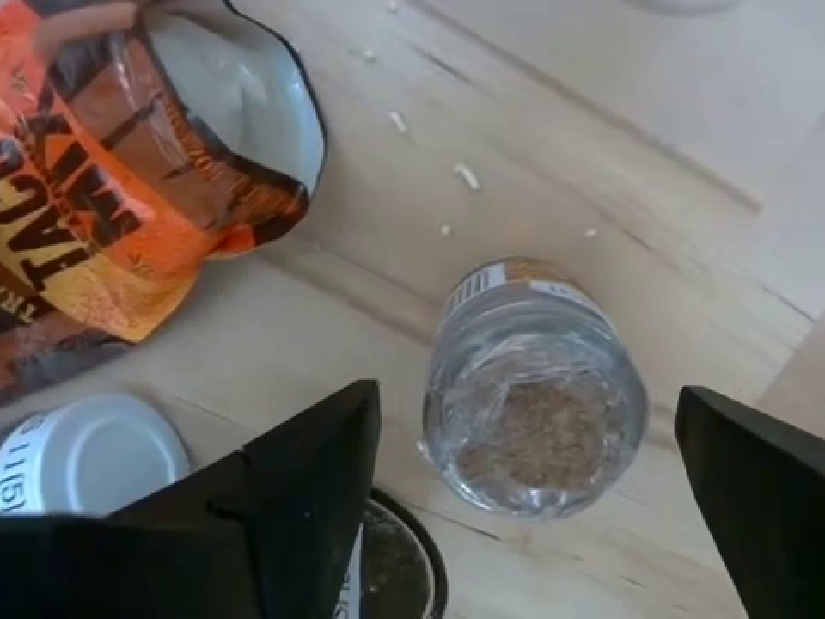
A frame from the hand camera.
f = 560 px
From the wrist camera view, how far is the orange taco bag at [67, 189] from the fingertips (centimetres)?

11.4

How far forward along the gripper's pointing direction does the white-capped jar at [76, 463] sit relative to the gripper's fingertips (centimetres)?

0.7

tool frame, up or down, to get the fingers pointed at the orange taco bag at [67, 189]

up

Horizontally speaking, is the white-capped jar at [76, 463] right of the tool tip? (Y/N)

N

